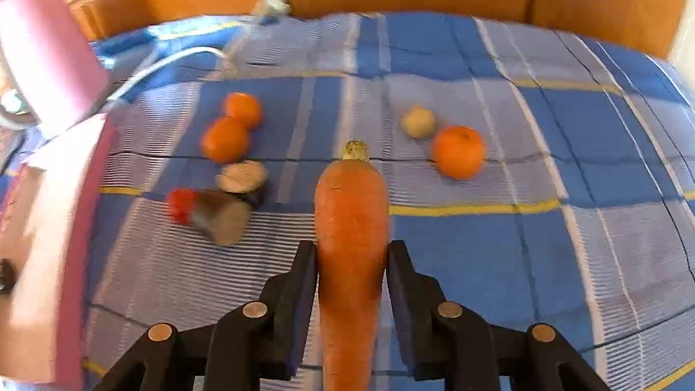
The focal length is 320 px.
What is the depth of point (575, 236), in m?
0.179
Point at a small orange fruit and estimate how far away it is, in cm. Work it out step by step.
Location: (459, 150)
Endpoints: (458, 126), (458, 179)
Size in the image = 179 - 126 = 53 px
Real size ≈ 3.8 cm
Distance from the camera = focal length * real size / size in the image = 320 * 3.8 / 53 = 22.9 cm
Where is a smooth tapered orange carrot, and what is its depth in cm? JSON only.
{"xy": [350, 194], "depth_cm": 11.4}
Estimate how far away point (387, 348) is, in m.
0.151
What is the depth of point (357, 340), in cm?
10.5
